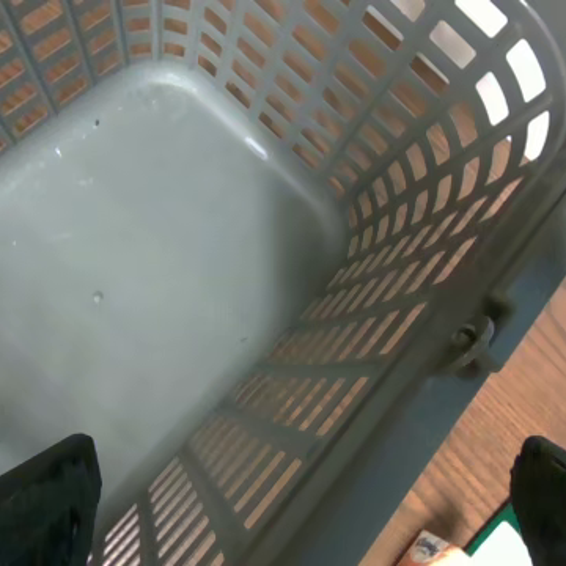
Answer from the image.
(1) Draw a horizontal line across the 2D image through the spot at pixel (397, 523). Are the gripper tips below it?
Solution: no
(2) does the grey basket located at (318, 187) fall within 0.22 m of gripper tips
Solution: no
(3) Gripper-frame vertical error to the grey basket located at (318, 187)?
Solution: down: 0.040 m
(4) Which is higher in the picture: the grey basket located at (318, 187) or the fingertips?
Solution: the grey basket located at (318, 187)
